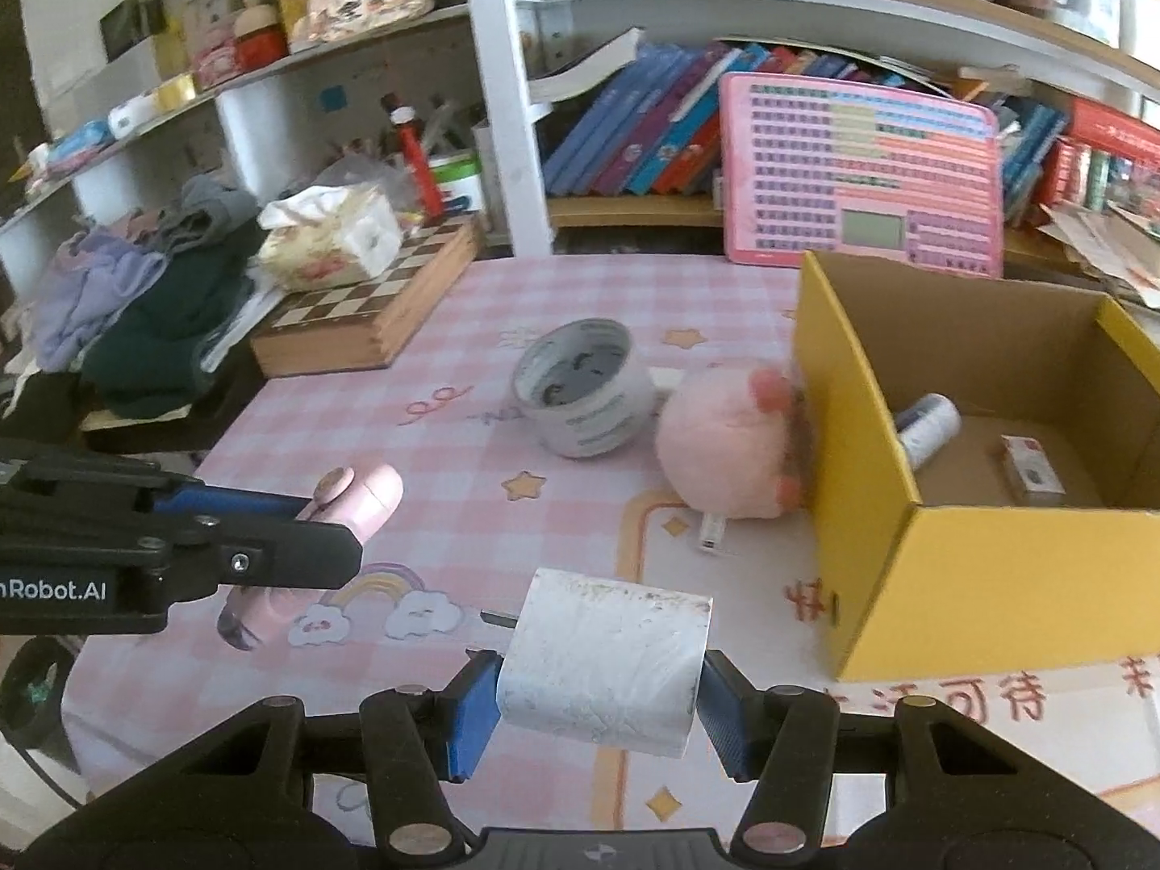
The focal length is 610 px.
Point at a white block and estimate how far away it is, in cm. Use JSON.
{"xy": [604, 666], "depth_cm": 14.1}
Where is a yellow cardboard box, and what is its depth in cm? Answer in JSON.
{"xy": [1020, 581], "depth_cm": 19.5}
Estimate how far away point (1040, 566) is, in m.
0.188
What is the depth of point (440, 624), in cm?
30.7
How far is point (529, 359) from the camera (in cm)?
38.8
